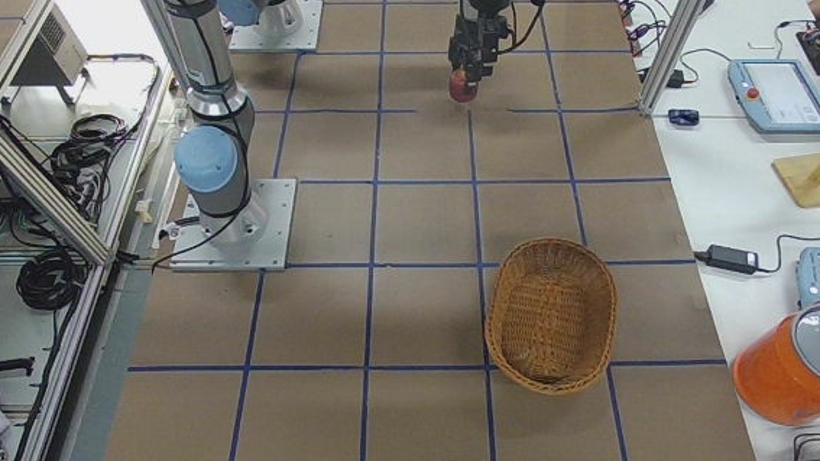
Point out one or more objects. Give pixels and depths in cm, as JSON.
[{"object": "black power adapter", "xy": [720, 257], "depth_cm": 125.4}, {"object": "wooden stand", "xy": [819, 179], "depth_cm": 136.3}]
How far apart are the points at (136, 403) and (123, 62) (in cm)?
215.1
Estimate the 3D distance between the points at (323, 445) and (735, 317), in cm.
93.9
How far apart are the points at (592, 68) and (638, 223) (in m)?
0.544
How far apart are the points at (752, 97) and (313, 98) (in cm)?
122.2
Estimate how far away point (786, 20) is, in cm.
172.8
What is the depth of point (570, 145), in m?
1.355
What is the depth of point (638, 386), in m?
1.038
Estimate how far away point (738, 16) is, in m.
1.752
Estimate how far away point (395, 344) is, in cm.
108.5
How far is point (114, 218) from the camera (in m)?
2.076
